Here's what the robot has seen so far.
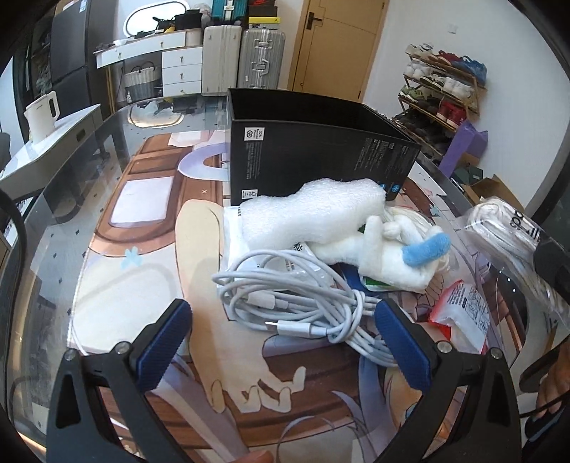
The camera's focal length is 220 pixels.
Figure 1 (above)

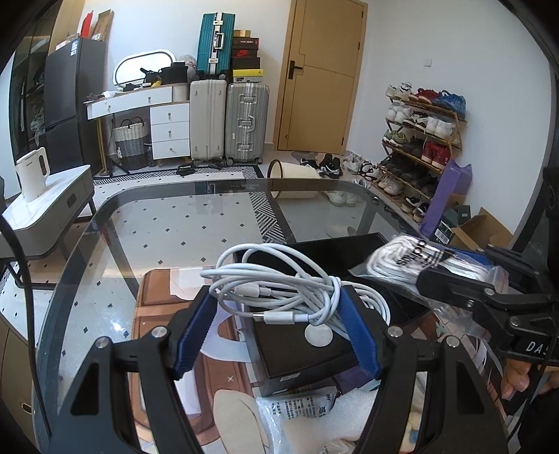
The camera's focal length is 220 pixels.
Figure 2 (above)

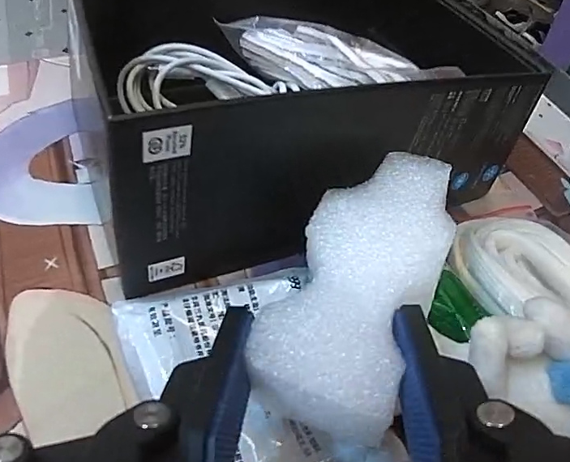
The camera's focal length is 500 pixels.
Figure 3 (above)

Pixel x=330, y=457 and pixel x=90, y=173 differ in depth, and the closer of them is pixel x=330, y=457.
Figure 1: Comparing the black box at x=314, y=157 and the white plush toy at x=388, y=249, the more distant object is the black box.
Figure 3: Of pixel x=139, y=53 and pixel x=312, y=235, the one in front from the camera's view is pixel x=312, y=235.
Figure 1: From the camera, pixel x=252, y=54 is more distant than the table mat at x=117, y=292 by 1.159 m.
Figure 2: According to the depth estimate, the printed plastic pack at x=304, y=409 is 0.132 m from the camera.
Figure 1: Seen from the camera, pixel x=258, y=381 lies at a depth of 0.096 m.
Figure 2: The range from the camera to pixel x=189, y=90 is 1.339 m.
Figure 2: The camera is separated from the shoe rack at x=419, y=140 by 1.303 m.
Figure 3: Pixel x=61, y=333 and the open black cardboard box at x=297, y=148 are 0.096 m apart.
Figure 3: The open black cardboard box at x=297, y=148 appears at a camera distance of 0.143 m.
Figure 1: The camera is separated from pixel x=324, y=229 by 0.127 m.
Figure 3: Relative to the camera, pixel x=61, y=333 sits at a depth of 0.149 m.
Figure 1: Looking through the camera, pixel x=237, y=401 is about 0.086 m away.
